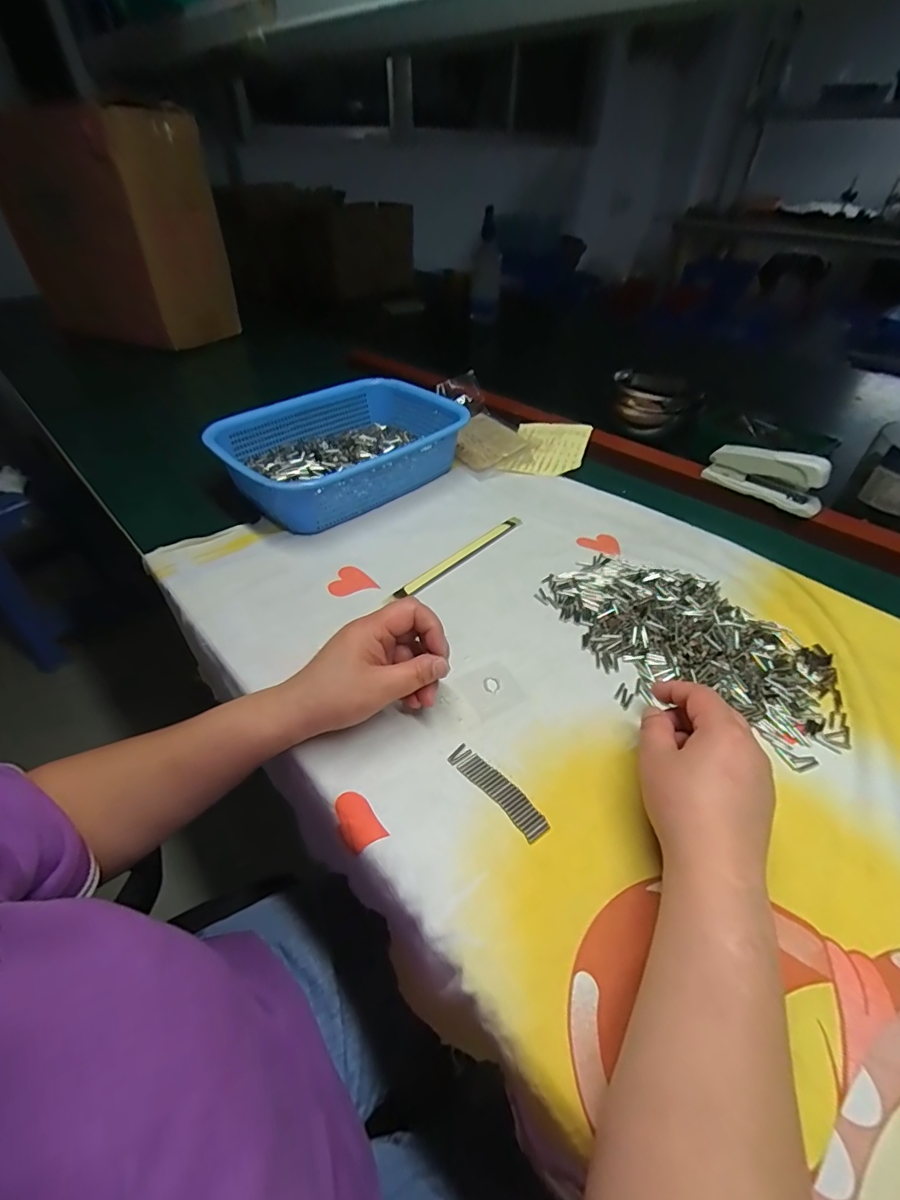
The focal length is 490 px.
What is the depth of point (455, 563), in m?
0.52
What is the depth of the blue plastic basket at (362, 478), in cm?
62.9
